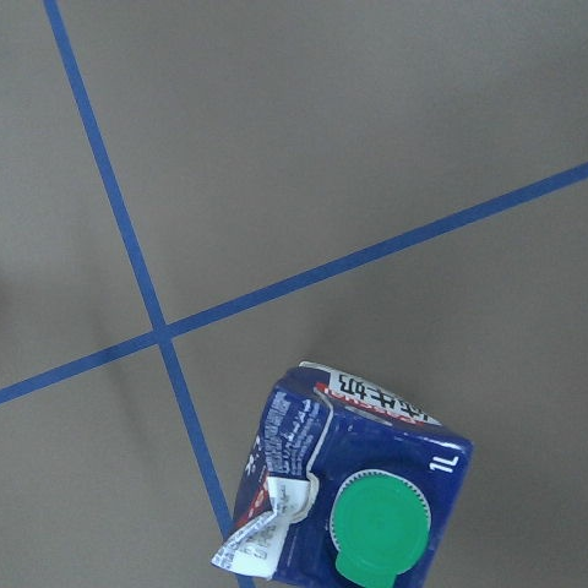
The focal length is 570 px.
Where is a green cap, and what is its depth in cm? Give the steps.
Pixel: (379, 526)
Opposite edges: (331, 529), (428, 529)
Size in pixels = 428 - 331 = 97 px
Actual size: about 3.1 cm
Distance = focal length * actual size / size in pixels = 570 * 3.1 / 97 = 18.2 cm
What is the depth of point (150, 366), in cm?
40.5
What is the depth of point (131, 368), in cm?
40.7
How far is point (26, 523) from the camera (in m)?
0.41
